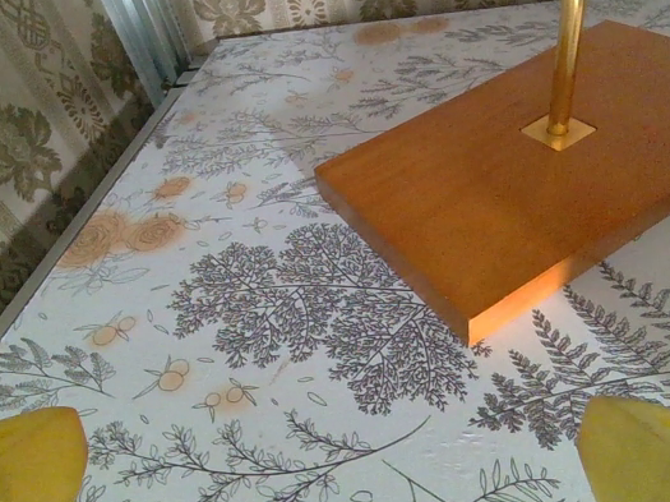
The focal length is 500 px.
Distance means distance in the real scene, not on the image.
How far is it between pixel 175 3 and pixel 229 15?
51 millimetres

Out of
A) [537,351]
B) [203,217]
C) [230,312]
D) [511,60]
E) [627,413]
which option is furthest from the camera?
[511,60]

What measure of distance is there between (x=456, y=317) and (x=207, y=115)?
9.80 inches

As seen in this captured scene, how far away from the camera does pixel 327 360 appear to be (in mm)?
197

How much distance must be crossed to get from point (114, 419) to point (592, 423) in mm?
174

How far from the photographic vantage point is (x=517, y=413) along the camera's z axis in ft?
0.56

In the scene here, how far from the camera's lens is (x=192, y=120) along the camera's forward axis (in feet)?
1.16

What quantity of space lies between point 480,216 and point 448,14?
0.25 metres

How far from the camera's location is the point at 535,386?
0.17 meters

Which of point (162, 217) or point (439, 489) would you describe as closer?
point (439, 489)

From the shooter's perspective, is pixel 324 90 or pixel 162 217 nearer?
pixel 162 217

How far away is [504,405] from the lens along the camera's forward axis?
0.564ft

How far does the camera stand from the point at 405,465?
6.46 inches

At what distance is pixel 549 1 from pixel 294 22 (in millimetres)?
211

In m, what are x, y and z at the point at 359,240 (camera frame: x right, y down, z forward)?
(0.011, -0.005, 0.239)

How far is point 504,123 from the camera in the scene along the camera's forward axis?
9.93 inches

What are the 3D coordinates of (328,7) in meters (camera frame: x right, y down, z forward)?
(-0.006, -0.211, 0.427)

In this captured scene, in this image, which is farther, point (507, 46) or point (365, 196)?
point (507, 46)

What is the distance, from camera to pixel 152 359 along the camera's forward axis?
0.21 meters

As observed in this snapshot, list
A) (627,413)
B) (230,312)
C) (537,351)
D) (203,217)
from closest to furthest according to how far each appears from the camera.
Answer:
(627,413) → (537,351) → (230,312) → (203,217)

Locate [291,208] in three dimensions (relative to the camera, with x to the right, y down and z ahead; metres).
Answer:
(-0.023, -0.022, 0.265)

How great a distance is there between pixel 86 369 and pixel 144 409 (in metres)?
0.04

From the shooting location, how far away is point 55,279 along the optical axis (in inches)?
10.28
